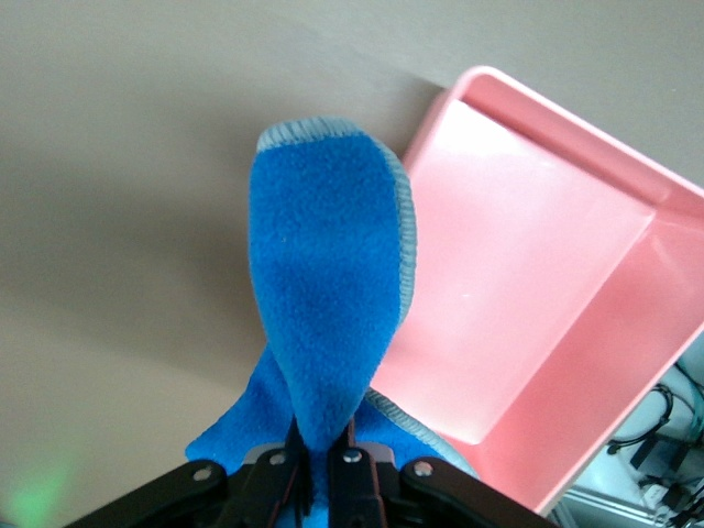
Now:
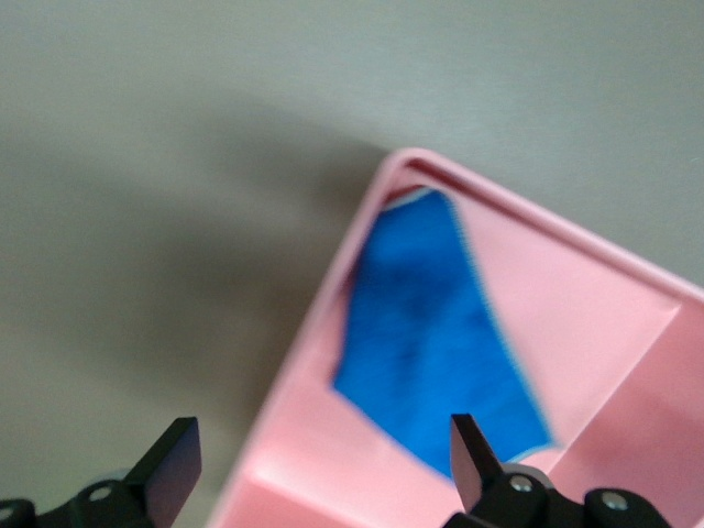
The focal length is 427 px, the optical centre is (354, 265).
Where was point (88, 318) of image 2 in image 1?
[152, 239]
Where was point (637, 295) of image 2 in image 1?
[626, 203]
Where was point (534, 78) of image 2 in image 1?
[555, 18]
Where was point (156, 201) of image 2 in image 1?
[222, 128]
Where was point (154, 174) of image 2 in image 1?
[220, 102]
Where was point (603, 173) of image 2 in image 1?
[605, 100]
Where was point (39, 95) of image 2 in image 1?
[110, 25]
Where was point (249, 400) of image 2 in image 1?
hidden
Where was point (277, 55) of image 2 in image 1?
out of view
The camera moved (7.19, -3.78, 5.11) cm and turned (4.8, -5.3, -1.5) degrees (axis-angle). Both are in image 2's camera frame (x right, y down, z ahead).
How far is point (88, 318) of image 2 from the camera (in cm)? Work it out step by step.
Match in image 1: (152, 239)
Lens distortion: small
With the camera's turn undone = (152, 239) rotated by (-4.8, 5.3, 1.5) degrees = (199, 271)
Parallax in x = 199 - 88 = 111 px
Pixels from centre = 199 - 354 = -155 px
Depth = (focal length * move right - pixels from centre * move ahead) / parallax = (427 * 7.19 - (-155) * 5.11) / 111 = (3070.13 - (-792.05)) / 111 = 3862.18 / 111 = 34.8 cm
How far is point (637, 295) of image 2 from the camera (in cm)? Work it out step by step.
Match in image 1: (626, 203)
Lens distortion: small
With the camera's turn undone = (626, 203) rotated by (-4.8, 5.3, 1.5) degrees = (684, 244)
Parallax in y = 244 - 295 = -51 px
Pixels from centre = 244 - 265 = -21 px
Depth = (focal length * move down - pixels from centre * move ahead) / parallax = (427 * (-3.78) - (-21) * 5.11) / (-51) = (-1614.06 - (-107.31)) / (-51) = -1506.75 / (-51) = 29.5 cm
